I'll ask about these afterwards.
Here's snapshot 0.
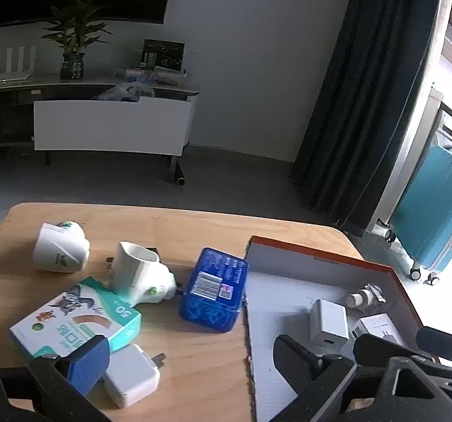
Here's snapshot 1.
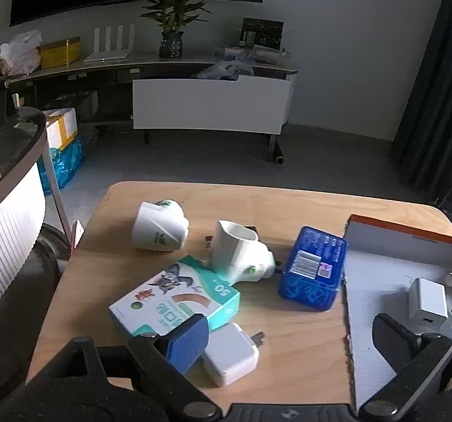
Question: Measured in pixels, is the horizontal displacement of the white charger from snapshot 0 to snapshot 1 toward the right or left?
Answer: right

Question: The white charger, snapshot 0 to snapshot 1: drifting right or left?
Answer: right

